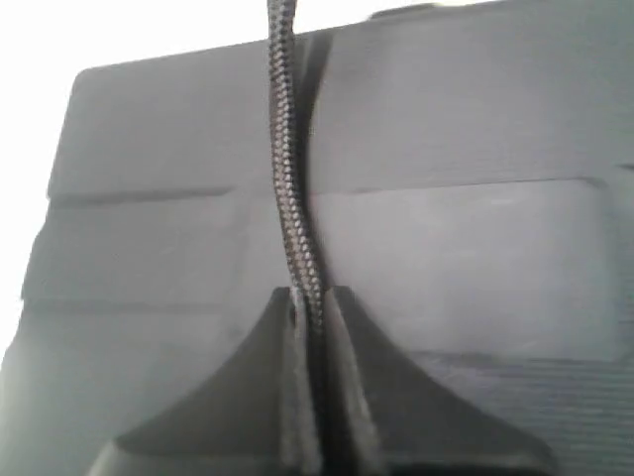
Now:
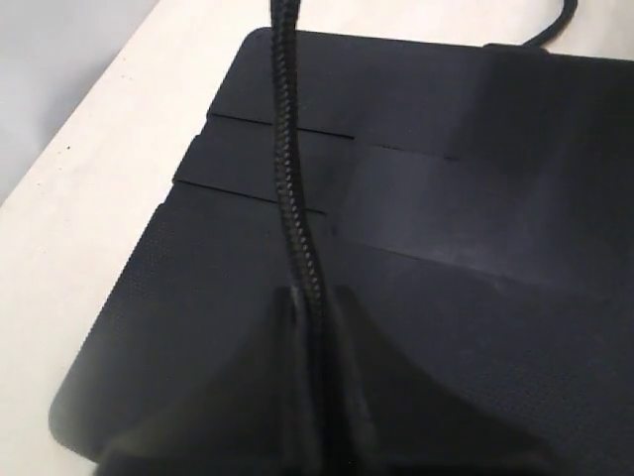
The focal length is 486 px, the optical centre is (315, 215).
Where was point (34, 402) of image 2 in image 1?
out of view
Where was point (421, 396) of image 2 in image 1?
on the gripper
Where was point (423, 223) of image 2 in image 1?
hidden
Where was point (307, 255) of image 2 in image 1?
moved
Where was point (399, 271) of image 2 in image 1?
hidden
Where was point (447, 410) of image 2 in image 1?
on the gripper
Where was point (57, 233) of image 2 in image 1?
out of view
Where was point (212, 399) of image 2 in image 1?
on the gripper
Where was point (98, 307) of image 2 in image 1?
out of view
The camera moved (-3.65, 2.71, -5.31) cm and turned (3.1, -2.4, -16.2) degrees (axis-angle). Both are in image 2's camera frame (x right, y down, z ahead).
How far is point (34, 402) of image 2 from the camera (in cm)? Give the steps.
In image 1: out of view, so can't triangulate
Estimated depth: about 25.6 cm
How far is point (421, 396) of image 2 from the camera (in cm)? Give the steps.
In image 1: it moves with the camera, so can't triangulate
Estimated depth: about 6.9 cm
